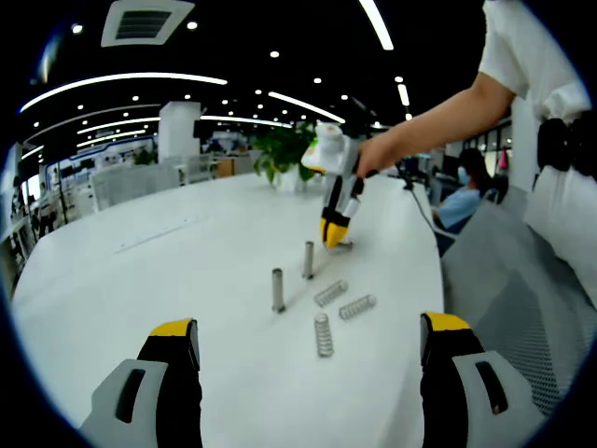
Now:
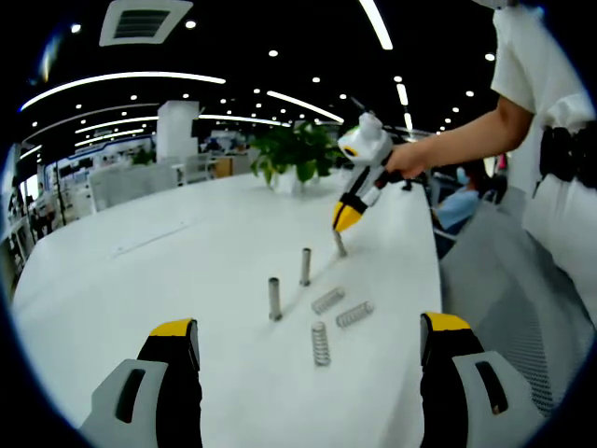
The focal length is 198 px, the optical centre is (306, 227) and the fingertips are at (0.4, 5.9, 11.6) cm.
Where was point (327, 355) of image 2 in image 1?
[330, 346]
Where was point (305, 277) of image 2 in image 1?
[308, 270]
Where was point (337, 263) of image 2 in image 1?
[339, 257]
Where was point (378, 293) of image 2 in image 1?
[379, 287]
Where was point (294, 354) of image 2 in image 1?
[297, 345]
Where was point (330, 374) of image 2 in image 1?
[333, 366]
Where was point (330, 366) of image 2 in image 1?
[333, 357]
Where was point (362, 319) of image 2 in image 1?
[364, 312]
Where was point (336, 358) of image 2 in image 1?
[339, 350]
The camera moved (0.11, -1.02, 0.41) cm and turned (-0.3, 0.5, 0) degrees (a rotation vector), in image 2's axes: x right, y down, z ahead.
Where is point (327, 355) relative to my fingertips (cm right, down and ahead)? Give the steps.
In image 1: (330, 346)
Lens distortion: too large to triangulate
Depth by eye ≈ 17.4 cm
Right of the camera ≈ 2.2 cm
Down from the camera ≈ 13.2 cm
Offset = (right, down, depth) - fingertips = (2.2, 13.2, 17.4) - (0.4, 5.9, 11.6) = (1.8, 7.3, 5.8) cm
If I closed now, would that point be between the fingertips? no
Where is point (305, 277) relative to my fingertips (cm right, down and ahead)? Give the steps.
In image 1: (308, 270)
Lens distortion: small
Corrected for the turn = (308, 270) rotated by (0.3, -0.5, 0) degrees = (306, 269)
Parallax in y = 269 - 277 = -8 px, too small to triangulate
Depth by eye ≈ 28.0 cm
Right of the camera = (x - centre x) · depth / focal length = (305 - 306) · 28.0 / 198 = -0.1 cm
Down from the camera = (y - centre y) · depth / focal length = (277 - 227) · 28.0 / 198 = 7.1 cm
Offset = (right, down, depth) - fingertips = (-0.1, 7.1, 28.0) - (0.4, 5.9, 11.6) = (-0.5, 1.2, 16.4) cm
If I closed now, would that point be between the fingertips? no
